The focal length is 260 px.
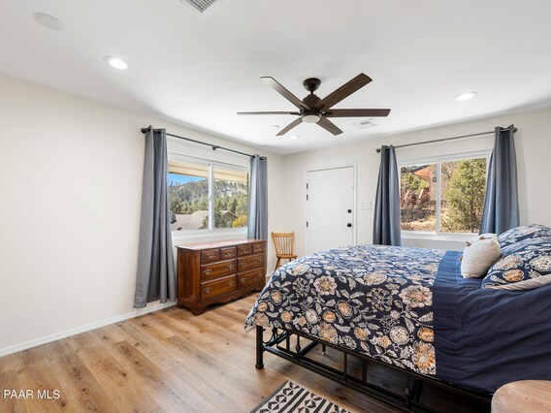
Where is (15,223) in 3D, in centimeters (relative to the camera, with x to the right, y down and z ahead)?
(-234, 15, 230)

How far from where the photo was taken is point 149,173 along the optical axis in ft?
10.1

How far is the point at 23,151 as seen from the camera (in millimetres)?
2344

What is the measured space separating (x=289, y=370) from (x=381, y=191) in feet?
9.15

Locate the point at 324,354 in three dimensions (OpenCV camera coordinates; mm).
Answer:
(422, 1275, 2213)

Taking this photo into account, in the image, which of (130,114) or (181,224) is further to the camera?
(181,224)

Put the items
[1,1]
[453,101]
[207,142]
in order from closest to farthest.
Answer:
1. [1,1]
2. [453,101]
3. [207,142]

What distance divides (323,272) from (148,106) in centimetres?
260

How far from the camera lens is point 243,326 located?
9.21 ft

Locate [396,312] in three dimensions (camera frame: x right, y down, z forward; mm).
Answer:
(704, 620, 1497)

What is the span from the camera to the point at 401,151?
3887 mm

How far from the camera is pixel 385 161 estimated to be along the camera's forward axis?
3.85m

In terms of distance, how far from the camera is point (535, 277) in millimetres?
1272

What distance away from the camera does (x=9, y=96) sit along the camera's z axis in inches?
89.6

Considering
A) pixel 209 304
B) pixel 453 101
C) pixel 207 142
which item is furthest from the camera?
pixel 207 142

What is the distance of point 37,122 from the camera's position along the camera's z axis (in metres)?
2.42

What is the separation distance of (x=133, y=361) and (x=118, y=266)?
3.93ft

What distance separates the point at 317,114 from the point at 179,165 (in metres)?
2.25

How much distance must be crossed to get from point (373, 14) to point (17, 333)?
3771mm

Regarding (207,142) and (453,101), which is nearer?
(453,101)

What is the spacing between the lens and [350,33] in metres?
1.70

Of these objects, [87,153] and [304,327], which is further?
[87,153]

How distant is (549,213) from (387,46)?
111 inches
